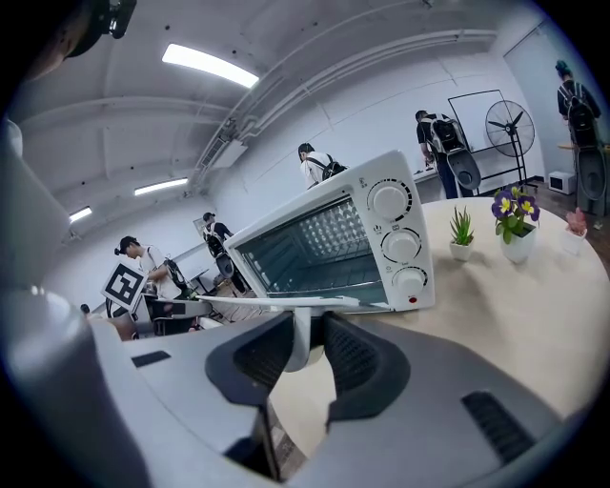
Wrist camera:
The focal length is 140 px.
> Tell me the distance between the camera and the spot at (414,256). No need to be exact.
about 16 cm
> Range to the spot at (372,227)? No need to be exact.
about 18 cm
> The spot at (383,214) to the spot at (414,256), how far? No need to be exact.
about 7 cm
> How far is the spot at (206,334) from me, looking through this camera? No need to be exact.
about 6 cm
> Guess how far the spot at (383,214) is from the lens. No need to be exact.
about 16 cm
